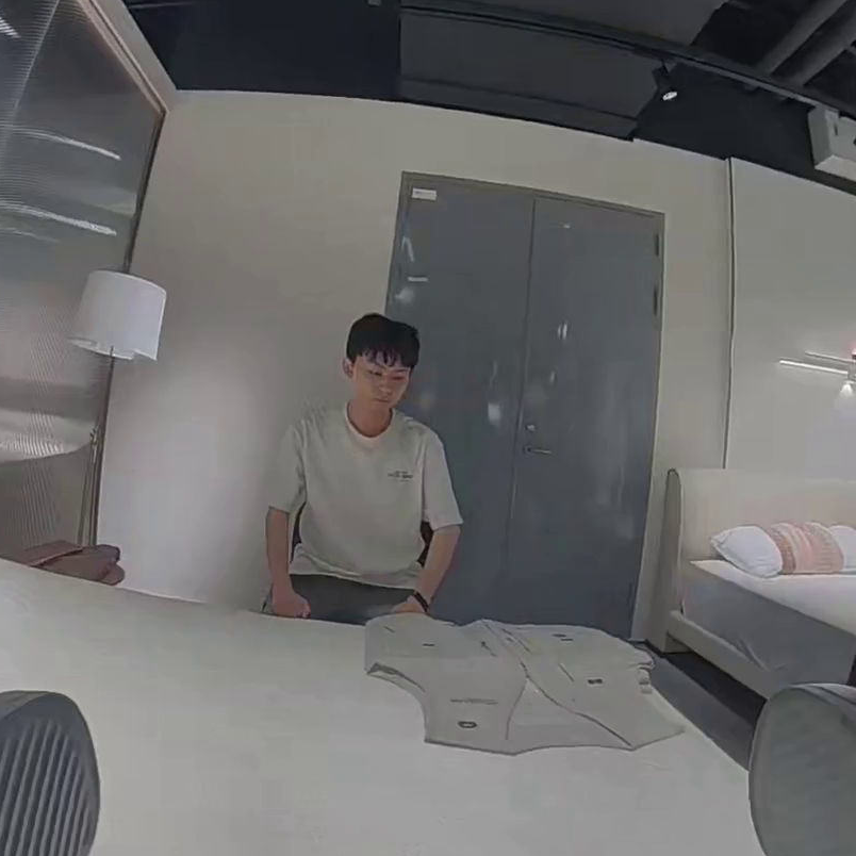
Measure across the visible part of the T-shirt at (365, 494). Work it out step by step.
Actual size ≈ 40.6 cm
Opposite edges: (355, 580), (372, 437)
Size in pixels = sqrt((372 - 355)^2 + (580 - 437)^2) = 144 px
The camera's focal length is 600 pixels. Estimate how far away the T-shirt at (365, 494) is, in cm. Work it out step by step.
Distance from the camera = focal length * actual size / size in pixels = 600 * 40.6 / 144 = 169.2 cm
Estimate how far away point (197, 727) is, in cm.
71.5
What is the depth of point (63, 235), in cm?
220.7
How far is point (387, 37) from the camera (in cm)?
302.4
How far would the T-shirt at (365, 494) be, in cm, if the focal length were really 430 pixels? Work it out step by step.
Distance from the camera = focal length * actual size / size in pixels = 430 * 40.6 / 144 = 121.2 cm
